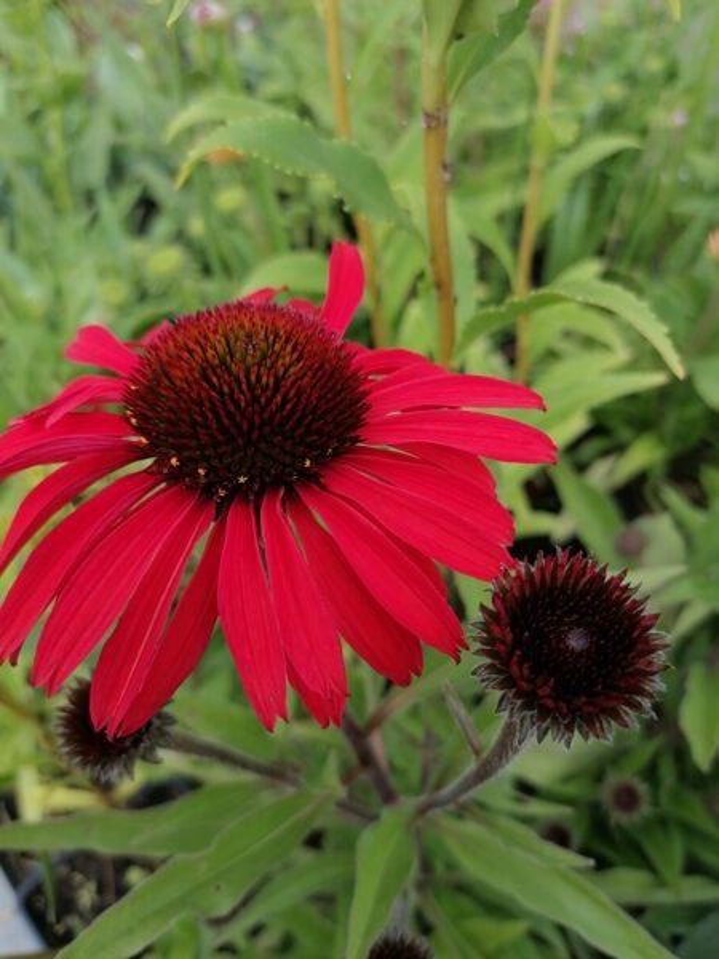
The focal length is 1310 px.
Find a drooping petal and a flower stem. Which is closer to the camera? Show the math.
Drooping petal: pixel (143, 624), depth ≈ 18.0 cm
Flower stem: pixel (438, 189), depth ≈ 22.5 cm
Compare the depths: 18.0 < 22.5
Closer to the camera: drooping petal
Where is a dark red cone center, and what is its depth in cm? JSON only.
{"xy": [245, 398], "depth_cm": 20.3}
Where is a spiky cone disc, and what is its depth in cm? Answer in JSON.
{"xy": [569, 648], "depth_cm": 17.6}
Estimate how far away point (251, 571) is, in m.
0.18
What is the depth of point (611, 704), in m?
0.17
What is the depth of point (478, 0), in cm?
18.4
